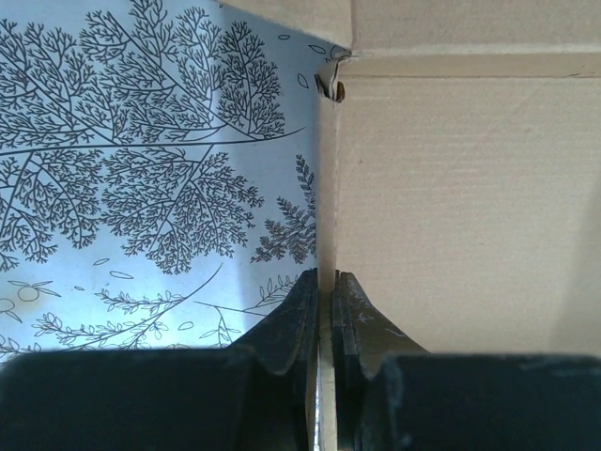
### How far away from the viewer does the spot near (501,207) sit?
0.190 m.

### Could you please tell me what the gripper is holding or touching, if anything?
The edge of a cardboard box

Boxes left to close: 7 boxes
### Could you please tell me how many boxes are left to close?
7 boxes

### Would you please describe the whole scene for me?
Two dark gripper fingers reach in from the bottom of the view and meet at the edge of an open brown cardboard box, which fills the right side. On the left is a pale bluish surface printed with dark line drawings of branches and leaves.

